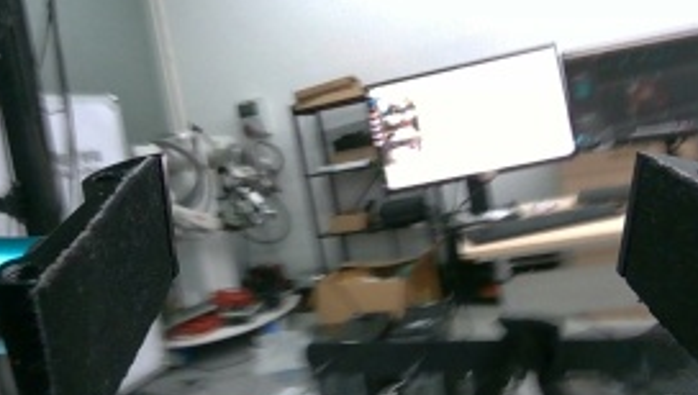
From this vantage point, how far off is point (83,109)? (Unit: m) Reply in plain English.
Approximately 2.43 m.

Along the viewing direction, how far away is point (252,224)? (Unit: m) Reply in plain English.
Around 3.10 m.

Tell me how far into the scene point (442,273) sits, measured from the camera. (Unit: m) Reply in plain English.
2.89 m.

